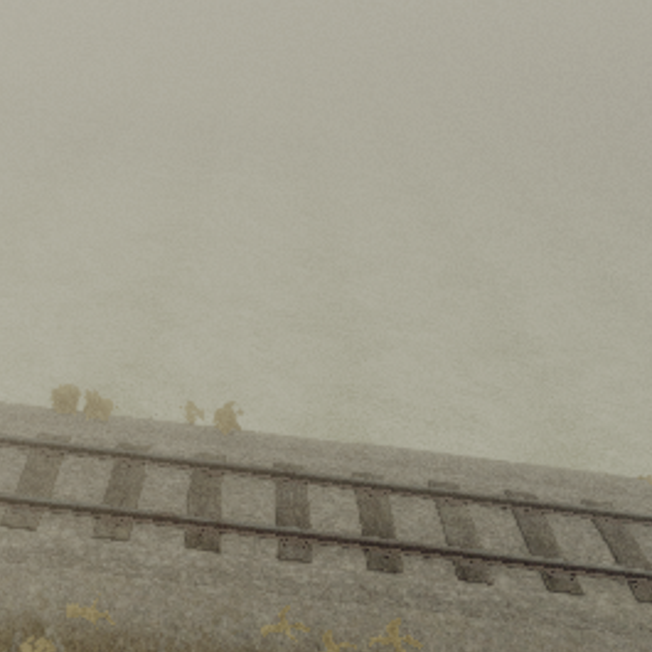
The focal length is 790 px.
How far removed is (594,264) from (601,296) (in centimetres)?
334

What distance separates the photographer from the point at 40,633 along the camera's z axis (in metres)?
9.98

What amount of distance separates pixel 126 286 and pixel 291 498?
11823mm

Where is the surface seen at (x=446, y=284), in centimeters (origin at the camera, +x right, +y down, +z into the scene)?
(394, -132, 2770)

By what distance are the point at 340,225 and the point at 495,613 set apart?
20983 mm

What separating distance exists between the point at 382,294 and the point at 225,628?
16435 millimetres

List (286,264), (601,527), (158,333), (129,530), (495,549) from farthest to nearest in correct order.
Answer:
(286,264) → (158,333) → (601,527) → (495,549) → (129,530)

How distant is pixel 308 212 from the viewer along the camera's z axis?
3168 centimetres

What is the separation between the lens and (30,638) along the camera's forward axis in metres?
9.74

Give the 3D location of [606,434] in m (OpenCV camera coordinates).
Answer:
(6.74, 2.73, 20.14)

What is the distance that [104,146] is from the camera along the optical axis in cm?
3457

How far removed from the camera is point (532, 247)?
32.8 m

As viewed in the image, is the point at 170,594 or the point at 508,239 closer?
the point at 170,594

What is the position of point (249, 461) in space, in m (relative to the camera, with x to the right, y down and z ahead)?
(-1.41, 2.46, 13.94)

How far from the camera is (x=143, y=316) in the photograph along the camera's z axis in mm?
21314

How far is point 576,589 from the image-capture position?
1251 cm

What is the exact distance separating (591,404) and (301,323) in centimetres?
800

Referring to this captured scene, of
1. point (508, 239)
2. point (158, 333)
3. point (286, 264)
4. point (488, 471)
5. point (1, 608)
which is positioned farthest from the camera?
point (508, 239)

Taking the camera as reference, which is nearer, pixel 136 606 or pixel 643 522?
pixel 136 606
